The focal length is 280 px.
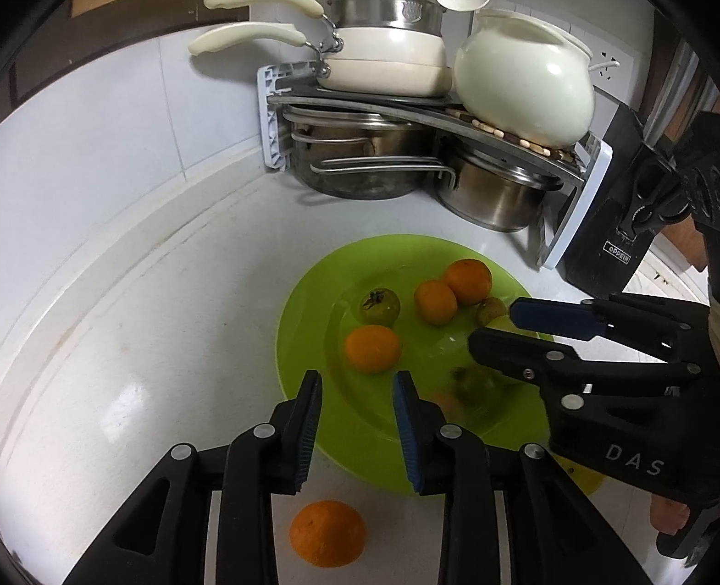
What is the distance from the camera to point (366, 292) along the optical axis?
0.763 feet

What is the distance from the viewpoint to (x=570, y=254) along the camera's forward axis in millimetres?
276

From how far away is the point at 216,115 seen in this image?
272mm

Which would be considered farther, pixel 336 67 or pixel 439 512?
pixel 336 67

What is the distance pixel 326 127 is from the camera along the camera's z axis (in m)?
0.263

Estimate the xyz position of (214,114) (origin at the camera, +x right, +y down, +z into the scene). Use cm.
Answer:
(-18.1, -22.7, 26.8)

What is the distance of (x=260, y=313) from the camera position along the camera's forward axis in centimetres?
22.1

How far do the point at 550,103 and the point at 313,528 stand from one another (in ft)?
1.106

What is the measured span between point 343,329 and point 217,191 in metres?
0.265

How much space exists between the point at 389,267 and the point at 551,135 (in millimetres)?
206

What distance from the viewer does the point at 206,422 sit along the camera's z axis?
15.8 centimetres

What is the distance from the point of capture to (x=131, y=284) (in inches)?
9.17

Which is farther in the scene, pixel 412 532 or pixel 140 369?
pixel 140 369

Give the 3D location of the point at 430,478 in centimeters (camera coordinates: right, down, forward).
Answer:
(1.9, 5.0, 6.3)

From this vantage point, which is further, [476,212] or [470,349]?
[476,212]

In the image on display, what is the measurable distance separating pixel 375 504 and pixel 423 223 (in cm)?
28.3

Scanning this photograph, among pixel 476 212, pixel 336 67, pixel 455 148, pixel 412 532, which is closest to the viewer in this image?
pixel 412 532

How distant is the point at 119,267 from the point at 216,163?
181 mm

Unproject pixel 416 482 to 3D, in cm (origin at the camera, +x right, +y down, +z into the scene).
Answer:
(1.6, 5.4, 6.6)

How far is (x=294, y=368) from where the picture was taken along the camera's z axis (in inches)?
6.81

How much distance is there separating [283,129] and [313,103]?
8.9 centimetres

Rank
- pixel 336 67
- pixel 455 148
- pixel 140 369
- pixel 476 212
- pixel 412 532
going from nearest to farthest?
pixel 412 532, pixel 140 369, pixel 336 67, pixel 455 148, pixel 476 212

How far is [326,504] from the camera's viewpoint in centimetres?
11.3
